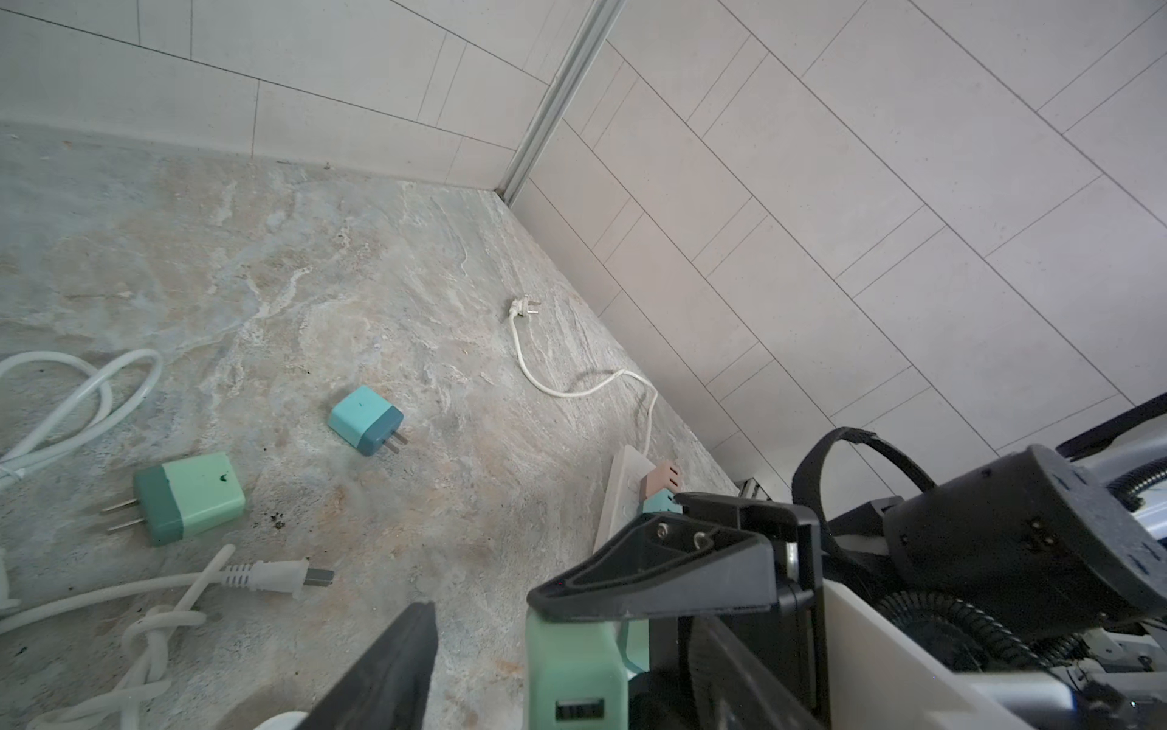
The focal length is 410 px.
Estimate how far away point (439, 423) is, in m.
0.420
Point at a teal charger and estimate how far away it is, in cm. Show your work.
Position in the image: (366, 419)
Edge pixels: (342, 399), (388, 439)
Apparent size = sqrt((388 - 342)^2 + (439 - 399)^2) = 61 px
True size: about 4.9 cm
Distance from the camera = focal length * true size / apparent size = 410 * 4.9 / 61 = 32.9 cm
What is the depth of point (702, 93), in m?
0.654
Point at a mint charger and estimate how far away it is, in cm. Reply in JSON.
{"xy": [190, 496], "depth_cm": 24.8}
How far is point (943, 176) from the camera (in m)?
0.536
